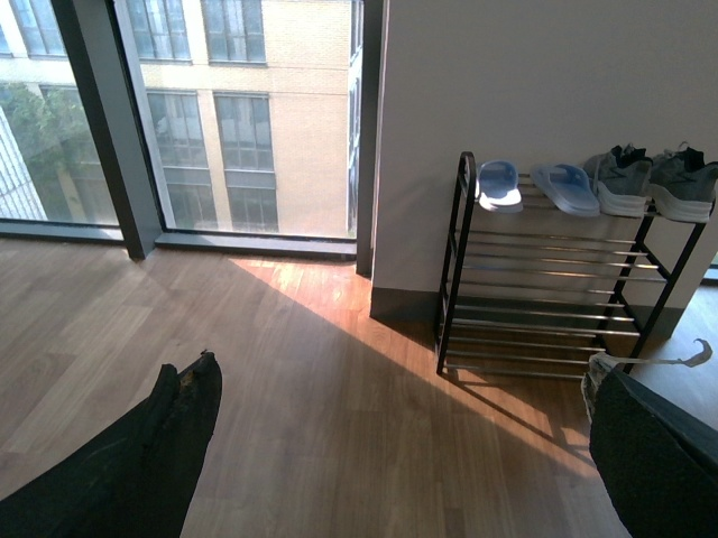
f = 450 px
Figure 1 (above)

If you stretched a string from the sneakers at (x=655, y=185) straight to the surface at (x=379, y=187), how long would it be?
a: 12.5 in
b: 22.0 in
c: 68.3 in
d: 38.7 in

b

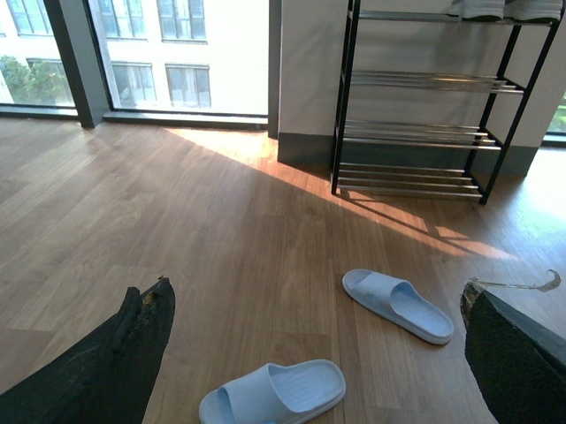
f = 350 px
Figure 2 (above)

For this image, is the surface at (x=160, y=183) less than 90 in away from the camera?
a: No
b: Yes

b

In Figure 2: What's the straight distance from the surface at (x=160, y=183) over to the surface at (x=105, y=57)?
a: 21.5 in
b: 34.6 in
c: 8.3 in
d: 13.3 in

b

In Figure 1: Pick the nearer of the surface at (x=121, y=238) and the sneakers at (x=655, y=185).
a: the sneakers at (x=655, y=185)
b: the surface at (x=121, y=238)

a

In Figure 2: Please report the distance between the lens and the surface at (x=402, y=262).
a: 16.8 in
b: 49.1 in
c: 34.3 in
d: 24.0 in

c

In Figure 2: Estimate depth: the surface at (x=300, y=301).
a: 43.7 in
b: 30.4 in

b

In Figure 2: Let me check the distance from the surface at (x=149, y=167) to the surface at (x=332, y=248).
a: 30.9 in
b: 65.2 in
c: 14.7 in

a

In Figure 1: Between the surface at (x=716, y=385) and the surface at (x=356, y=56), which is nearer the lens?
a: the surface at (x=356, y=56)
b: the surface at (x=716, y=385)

b

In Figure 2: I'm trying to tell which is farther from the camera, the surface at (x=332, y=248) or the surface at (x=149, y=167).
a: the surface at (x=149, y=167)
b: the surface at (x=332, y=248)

a

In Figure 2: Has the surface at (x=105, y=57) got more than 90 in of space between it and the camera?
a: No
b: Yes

a

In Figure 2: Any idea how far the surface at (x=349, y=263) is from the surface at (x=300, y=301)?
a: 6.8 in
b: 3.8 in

a

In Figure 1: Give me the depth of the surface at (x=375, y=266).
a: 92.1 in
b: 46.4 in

b

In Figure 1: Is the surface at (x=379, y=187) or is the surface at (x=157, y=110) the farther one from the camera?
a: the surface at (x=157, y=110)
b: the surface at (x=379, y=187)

a

